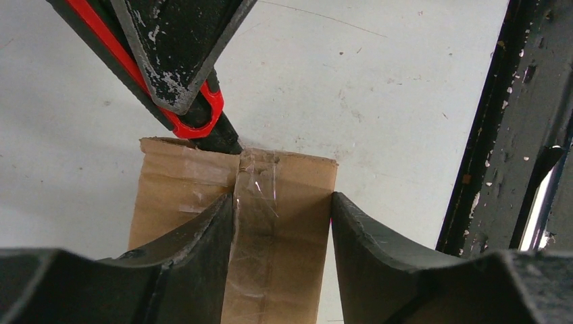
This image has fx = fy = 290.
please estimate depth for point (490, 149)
I'd say 25.3 cm.
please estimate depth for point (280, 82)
I'd say 25.9 cm.
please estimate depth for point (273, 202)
I'd say 13.9 cm.
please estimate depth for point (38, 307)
I'd say 3.4 cm.
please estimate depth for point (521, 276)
I'd say 3.4 cm.
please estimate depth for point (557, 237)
I'd say 24.8 cm.
